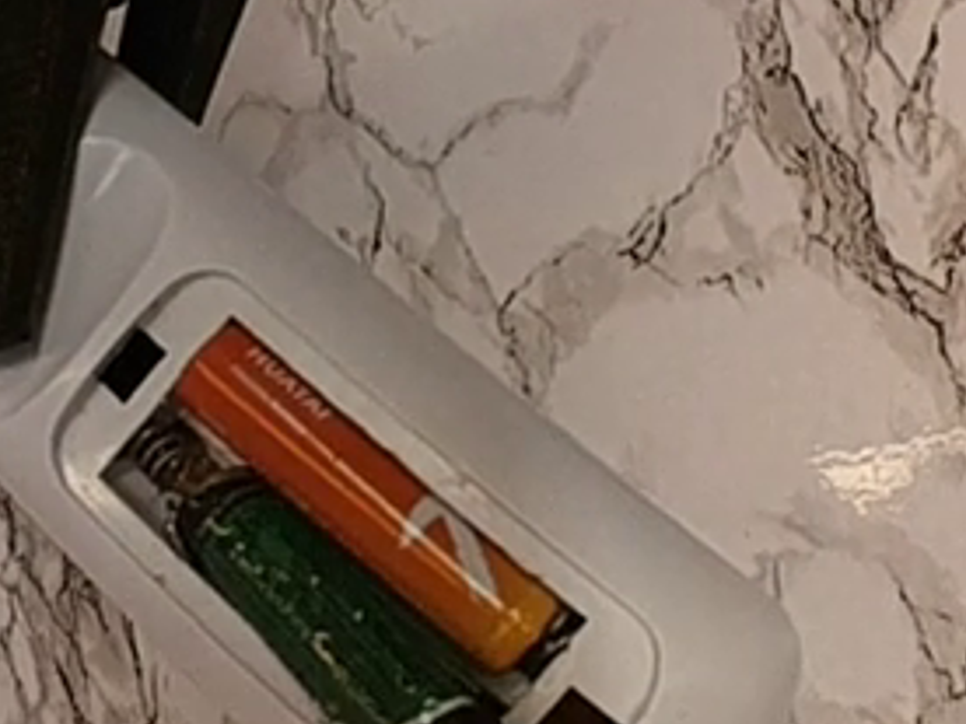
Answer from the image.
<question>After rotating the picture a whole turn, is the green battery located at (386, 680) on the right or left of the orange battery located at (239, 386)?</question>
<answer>right</answer>
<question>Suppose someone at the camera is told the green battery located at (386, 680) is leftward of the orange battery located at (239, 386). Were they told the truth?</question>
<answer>no</answer>
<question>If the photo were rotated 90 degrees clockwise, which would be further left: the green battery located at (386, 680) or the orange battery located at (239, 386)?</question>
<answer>the green battery</answer>
